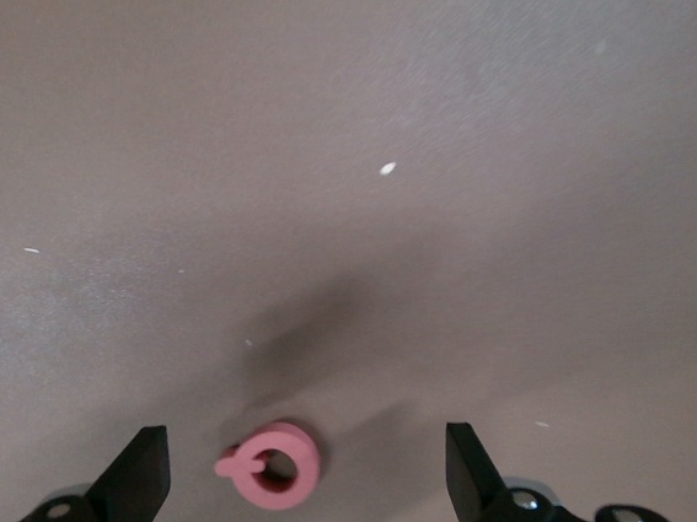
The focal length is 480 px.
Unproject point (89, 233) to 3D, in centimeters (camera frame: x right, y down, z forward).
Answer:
(-9.5, -1.0, 17.1)

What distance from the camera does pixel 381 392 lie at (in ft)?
0.595

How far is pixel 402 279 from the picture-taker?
174mm

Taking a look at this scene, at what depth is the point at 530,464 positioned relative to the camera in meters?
0.186

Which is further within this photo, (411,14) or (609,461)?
(609,461)

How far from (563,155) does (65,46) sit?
17.7 centimetres

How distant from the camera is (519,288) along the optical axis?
0.175 meters

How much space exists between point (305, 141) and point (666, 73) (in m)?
0.127

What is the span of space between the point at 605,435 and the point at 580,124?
0.387 feet

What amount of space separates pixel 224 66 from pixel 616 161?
141mm

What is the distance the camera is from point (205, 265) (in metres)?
0.173

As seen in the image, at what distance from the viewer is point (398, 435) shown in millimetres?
184

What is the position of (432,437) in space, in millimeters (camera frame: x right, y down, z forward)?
(32, 68, 184)

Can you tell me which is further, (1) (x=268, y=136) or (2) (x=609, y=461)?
(2) (x=609, y=461)

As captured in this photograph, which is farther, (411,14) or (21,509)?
(21,509)

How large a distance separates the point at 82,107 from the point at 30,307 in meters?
0.077

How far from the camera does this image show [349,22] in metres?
0.160

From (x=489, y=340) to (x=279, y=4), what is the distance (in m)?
0.141

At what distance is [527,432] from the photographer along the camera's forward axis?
18.4 cm

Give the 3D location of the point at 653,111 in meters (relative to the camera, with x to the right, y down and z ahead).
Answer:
(0.106, -0.052, 0.166)

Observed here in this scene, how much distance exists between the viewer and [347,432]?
184 mm
